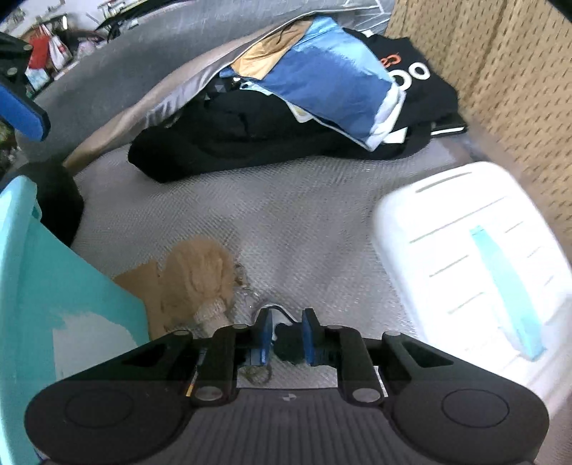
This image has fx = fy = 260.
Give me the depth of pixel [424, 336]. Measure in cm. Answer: ~17.2 cm
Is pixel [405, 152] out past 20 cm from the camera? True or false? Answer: True
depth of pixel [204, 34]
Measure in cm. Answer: ~24.0 cm
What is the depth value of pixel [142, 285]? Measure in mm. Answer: ~224 mm
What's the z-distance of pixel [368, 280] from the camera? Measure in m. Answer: ~0.205 m
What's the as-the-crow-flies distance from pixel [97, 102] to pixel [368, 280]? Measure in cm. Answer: ~40.6 cm
